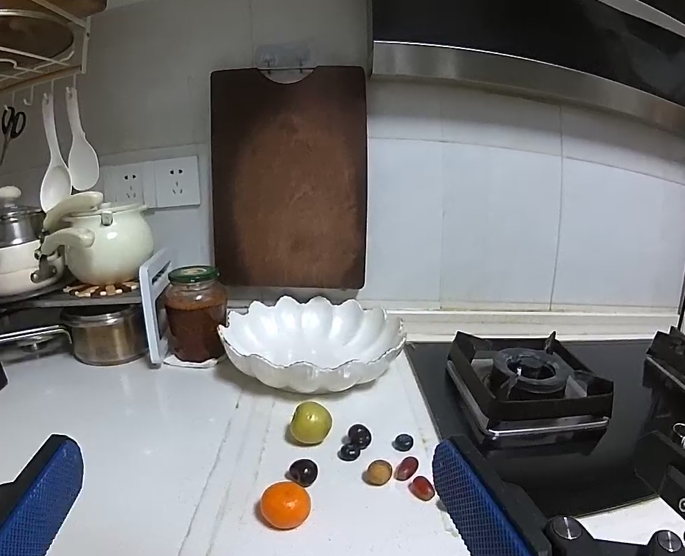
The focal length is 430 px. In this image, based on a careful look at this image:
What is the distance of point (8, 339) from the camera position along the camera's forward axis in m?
0.54

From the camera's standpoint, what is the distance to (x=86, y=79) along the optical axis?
2.156ft

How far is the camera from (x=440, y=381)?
620 millimetres

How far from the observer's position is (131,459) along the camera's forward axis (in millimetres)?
403

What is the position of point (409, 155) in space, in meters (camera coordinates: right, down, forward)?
(0.126, -0.219, 0.737)

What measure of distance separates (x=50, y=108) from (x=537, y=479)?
896 millimetres

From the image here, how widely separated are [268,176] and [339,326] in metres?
0.29

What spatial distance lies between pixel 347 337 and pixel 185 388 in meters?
0.29

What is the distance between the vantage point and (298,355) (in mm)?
691

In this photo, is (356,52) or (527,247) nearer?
(356,52)

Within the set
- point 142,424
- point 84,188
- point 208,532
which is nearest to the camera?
point 208,532

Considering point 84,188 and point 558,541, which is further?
point 84,188

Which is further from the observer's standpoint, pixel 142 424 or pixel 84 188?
pixel 84 188

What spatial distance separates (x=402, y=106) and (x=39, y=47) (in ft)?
2.01

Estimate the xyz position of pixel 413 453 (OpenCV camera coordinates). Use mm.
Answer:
(88, 197, 455)

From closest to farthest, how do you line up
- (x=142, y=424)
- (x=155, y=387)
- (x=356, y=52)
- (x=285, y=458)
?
(x=285, y=458) < (x=142, y=424) < (x=155, y=387) < (x=356, y=52)

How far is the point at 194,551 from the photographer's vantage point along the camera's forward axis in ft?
0.95

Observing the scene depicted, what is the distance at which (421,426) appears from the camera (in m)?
0.51

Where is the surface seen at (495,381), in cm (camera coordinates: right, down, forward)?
(22.0, 13.8, 56.1)

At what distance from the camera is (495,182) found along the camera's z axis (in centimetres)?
75.6

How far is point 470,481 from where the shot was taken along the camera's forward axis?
92mm

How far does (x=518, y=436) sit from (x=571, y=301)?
0.47m

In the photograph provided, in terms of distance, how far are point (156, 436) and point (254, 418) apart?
0.420 ft
